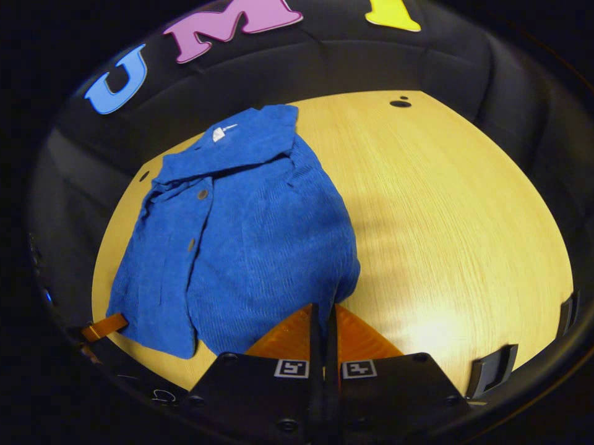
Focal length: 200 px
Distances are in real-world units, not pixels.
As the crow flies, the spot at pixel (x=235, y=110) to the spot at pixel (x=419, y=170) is 56.7cm.
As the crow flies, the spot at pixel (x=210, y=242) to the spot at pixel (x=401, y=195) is 25.9cm.
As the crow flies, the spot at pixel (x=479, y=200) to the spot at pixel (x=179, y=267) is 42.6cm.
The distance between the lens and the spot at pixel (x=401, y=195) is 21.9cm.
